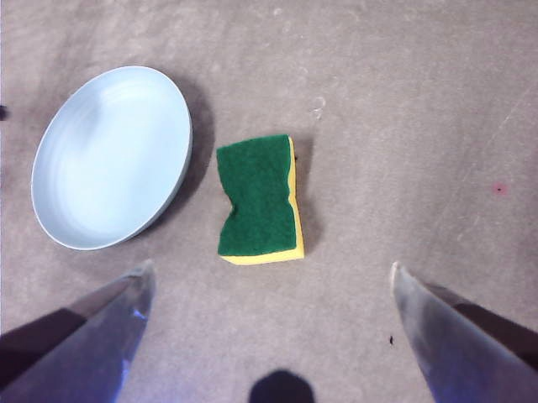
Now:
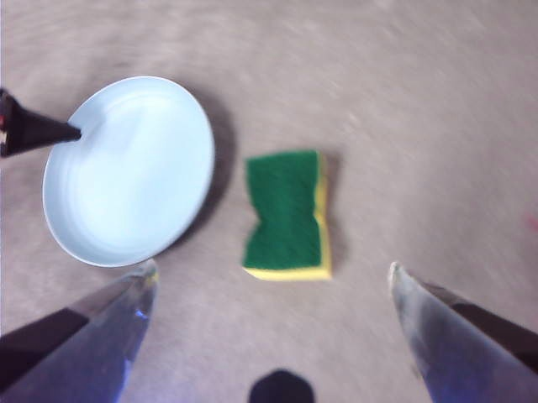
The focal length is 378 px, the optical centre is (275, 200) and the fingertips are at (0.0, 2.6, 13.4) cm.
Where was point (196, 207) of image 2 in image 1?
[171, 196]
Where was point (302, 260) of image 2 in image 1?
[276, 243]
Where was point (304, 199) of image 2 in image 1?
[277, 183]
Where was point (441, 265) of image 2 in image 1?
[413, 238]
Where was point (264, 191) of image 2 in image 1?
[237, 178]
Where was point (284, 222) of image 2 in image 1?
[257, 207]
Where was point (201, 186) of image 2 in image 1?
[179, 174]
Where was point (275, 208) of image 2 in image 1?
[248, 194]
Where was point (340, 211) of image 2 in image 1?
[312, 193]
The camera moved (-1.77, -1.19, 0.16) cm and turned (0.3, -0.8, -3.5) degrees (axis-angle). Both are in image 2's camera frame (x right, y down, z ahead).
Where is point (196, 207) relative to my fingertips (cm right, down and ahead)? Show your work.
Match in image 1: (171, 196)
Lens distortion: small
With the camera's turn undone = (171, 196) rotated by (-0.3, 0.8, 3.5) degrees = (177, 192)
Parallax in x = 177 - 196 = -19 px
Pixels from centre = 177 - 275 = -98 px
Depth = (focal length * move right - pixels from centre * move ahead) / parallax = (378 * (-1.77) - (-98) * 0.16) / (-19) = (-669.06 - (-15.68)) / (-19) = -653.38 / (-19) = 34.4 cm
Right of the camera = (x - centre x) * depth / focal length = (196 - 275) * 34.4 / 378 = -7.2 cm
Down from the camera = (y - centre y) * depth / focal length = (207 - 200) * 34.4 / 378 = 0.6 cm
Offset = (right, down, depth) - fingertips = (-7.2, 0.6, 34.4) - (0.0, 2.6, 13.4) = (-7.2, -2.0, 21.0) cm
Would closing now pinch that exact spot? no
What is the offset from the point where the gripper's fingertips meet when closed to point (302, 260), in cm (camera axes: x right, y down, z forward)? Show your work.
Match in image 1: (276, 243)
Lens distortion: small
With the camera's turn undone = (276, 243) rotated by (-0.3, 0.8, 3.5) degrees = (279, 245)
Parallax in x = 279 - 302 = -23 px
Pixels from centre = 279 - 275 = 4 px
Depth = (focal length * move right - pixels from centre * move ahead) / parallax = (378 * (-1.77) - 4 * 0.16) / (-23) = (-669.06 - 0.64) / (-23) = -669.7 / (-23) = 29.1 cm
Right of the camera = (x - centre x) * depth / focal length = (302 - 275) * 29.1 / 378 = 2.1 cm
Down from the camera = (y - centre y) * depth / focal length = (260 - 200) * 29.1 / 378 = 4.6 cm
Offset = (right, down, depth) - fingertips = (2.1, 4.6, 29.1) - (0.0, 2.6, 13.4) = (2.1, 2.0, 15.7) cm
Would closing now pinch that exact spot? no
